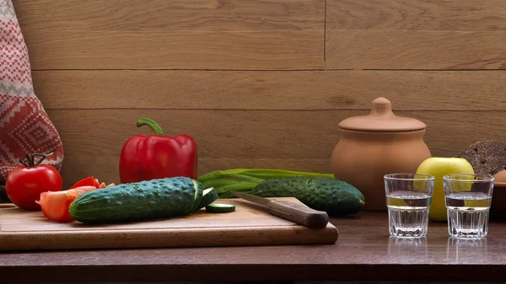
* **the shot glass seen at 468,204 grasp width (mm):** 45
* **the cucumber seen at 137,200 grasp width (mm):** 38
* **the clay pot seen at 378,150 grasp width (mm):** 103
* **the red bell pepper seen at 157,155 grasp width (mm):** 97
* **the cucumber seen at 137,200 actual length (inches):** 5
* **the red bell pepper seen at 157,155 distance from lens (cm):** 138
